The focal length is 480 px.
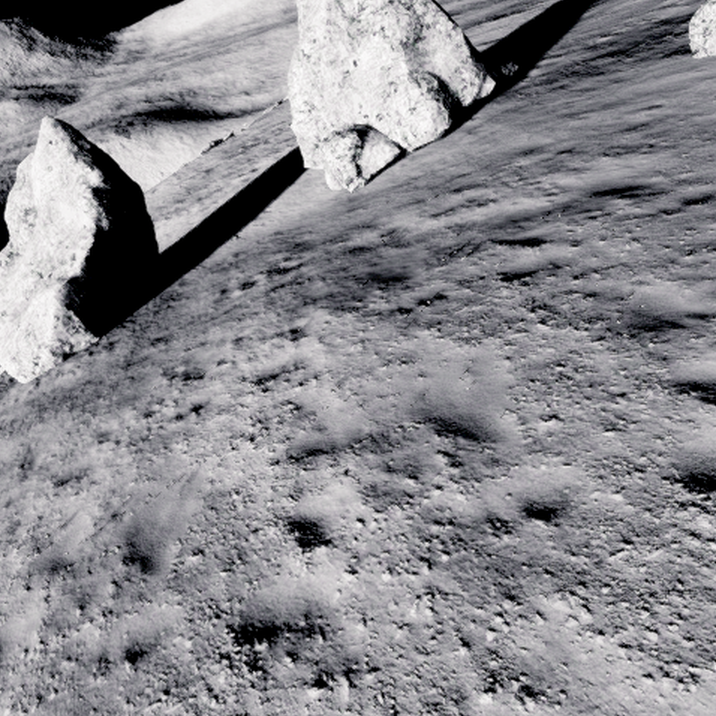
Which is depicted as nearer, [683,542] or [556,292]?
[683,542]

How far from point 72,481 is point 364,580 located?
634 cm

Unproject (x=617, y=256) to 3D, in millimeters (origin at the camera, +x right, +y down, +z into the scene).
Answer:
(3591, -1363, 6770)

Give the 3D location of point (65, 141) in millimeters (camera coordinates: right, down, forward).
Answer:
(-9093, -6625, 15694)

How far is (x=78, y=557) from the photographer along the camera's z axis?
6.13 metres

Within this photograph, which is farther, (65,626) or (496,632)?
(65,626)

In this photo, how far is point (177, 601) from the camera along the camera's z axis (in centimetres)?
483

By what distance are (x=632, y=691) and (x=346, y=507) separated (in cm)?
279

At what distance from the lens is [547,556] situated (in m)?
3.73

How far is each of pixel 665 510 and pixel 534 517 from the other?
1.00 m

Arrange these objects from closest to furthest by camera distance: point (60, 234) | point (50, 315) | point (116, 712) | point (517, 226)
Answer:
1. point (116, 712)
2. point (517, 226)
3. point (50, 315)
4. point (60, 234)

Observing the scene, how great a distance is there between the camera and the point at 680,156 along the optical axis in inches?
338

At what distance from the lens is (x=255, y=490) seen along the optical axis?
18.8 feet

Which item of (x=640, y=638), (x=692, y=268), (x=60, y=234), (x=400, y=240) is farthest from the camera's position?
(x=60, y=234)

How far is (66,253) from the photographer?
15343mm

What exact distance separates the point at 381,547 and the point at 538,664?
5.27ft

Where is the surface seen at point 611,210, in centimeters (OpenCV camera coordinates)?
(404, -230, 786)

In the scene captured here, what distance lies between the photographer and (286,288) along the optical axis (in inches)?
427

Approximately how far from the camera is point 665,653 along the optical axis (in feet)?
9.74

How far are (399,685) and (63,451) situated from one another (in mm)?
8588

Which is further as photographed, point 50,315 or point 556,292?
point 50,315

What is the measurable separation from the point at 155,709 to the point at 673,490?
4.79 m

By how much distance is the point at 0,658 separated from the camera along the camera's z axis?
5.23m
